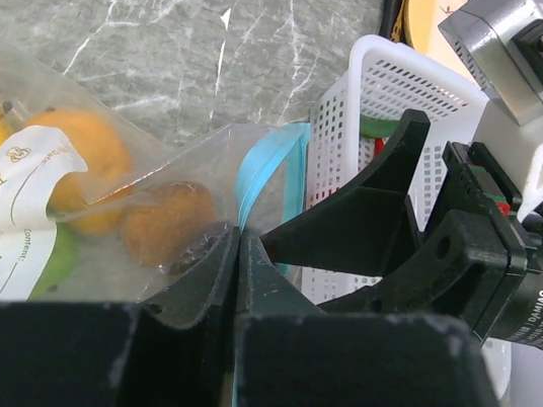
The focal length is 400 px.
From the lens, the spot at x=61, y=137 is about 24.4 cm away.
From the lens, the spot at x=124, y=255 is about 30.4 cm away.
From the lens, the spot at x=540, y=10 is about 12.2 cm away.
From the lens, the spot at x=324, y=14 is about 48.0 cm away.
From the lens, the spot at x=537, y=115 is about 13.5 cm away.
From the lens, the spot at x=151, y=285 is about 32.4 cm away.
